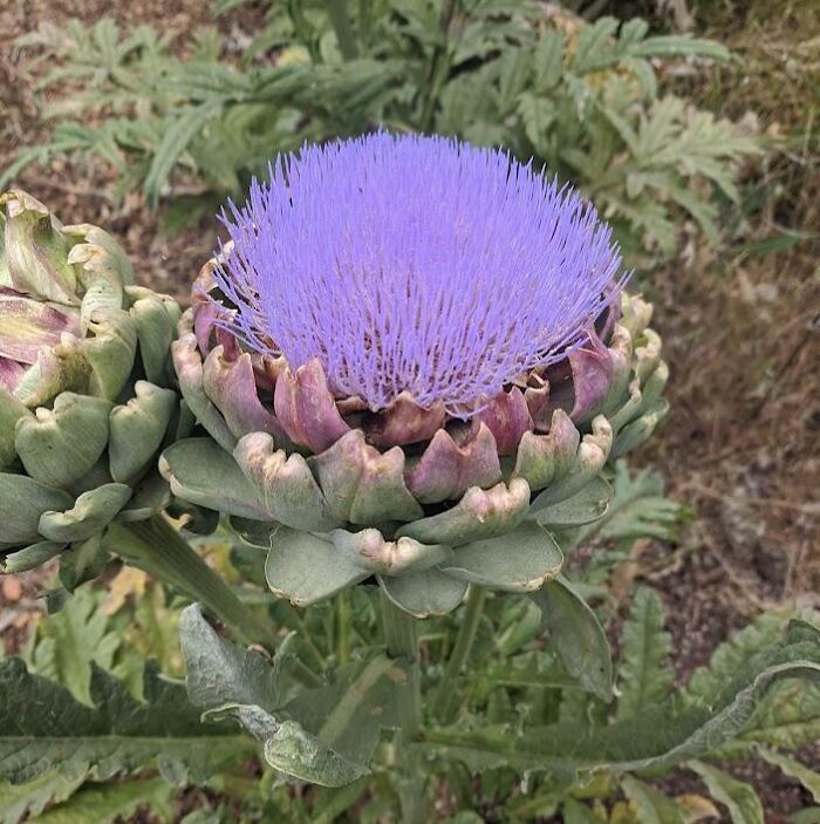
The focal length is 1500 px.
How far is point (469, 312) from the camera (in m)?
0.399
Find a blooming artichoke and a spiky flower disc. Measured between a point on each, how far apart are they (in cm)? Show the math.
Blooming artichoke: at (410, 373), depth ≈ 39.1 cm
Spiky flower disc: at (417, 270), depth ≈ 40.0 cm
Offset across the image ≈ 2.8 cm
Depth offset = 40.0 - 39.1 = 0.9 cm
Total distance = √(offset across the image² + depth offset²) = √(2.8² + 0.9²) = 2.9 cm
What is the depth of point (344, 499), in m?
0.371
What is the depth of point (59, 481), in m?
0.384
